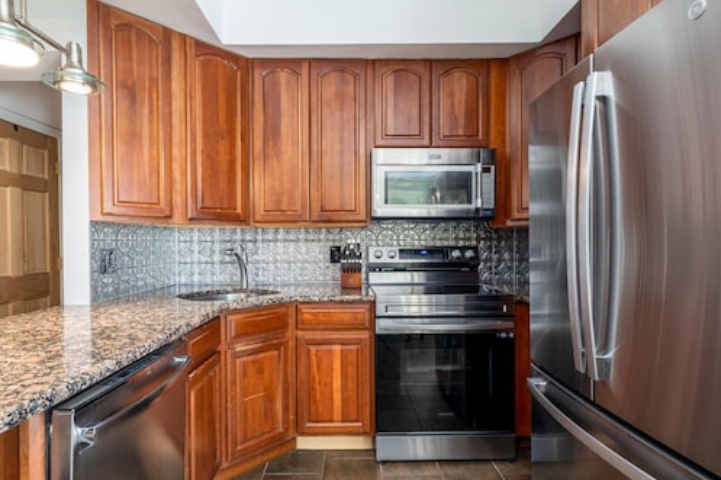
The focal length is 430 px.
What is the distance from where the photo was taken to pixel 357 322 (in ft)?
8.00

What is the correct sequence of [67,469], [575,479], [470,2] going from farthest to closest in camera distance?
1. [470,2]
2. [575,479]
3. [67,469]

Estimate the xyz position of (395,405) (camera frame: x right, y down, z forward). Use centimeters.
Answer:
(19, 91, 238)

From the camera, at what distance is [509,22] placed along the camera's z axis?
8.26 ft

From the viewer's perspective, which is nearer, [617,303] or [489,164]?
[617,303]

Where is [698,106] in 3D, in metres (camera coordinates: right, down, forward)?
(0.71, -0.28, 0.93)

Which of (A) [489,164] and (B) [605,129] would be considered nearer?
(B) [605,129]

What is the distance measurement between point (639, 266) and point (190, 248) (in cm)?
263

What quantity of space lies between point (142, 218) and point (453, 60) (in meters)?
2.05

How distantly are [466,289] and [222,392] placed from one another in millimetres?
1515

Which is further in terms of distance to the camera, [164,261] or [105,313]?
[164,261]

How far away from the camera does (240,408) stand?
219cm

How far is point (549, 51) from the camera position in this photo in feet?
8.49

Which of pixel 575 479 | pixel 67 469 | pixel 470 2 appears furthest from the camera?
pixel 470 2

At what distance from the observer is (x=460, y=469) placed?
7.60 ft

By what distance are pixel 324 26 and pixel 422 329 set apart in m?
1.80

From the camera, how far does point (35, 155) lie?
3.04 meters

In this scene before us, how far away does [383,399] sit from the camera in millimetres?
2379

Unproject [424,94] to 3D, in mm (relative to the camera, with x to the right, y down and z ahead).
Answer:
(396, -909, 2747)

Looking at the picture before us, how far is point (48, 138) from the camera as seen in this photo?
3168 millimetres

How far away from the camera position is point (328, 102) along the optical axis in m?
2.73

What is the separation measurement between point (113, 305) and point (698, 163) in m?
2.18

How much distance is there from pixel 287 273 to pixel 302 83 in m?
1.26
